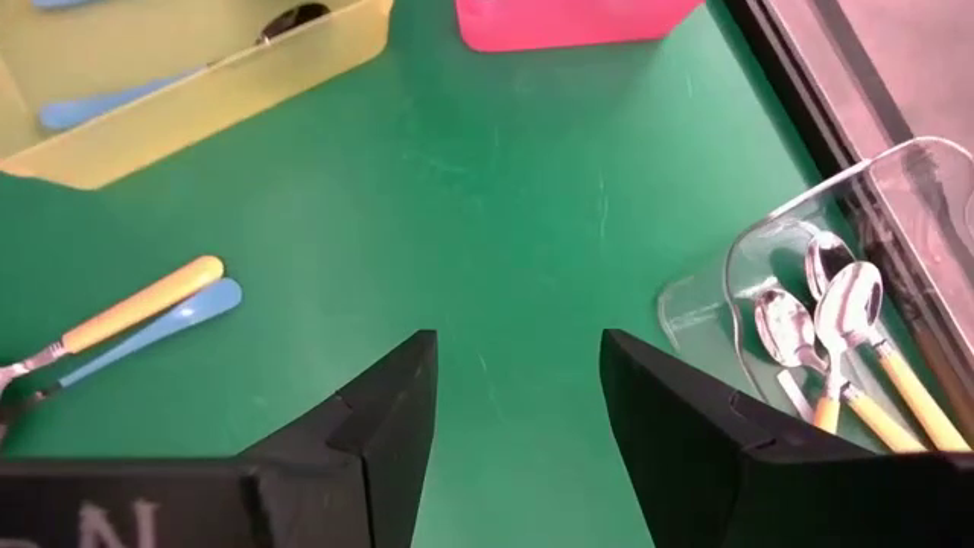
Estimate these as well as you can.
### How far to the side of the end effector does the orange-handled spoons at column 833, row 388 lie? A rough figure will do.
Right: 9 in

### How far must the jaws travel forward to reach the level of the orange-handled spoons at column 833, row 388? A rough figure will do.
Approx. 7 in

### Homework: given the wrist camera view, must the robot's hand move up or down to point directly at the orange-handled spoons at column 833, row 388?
Down

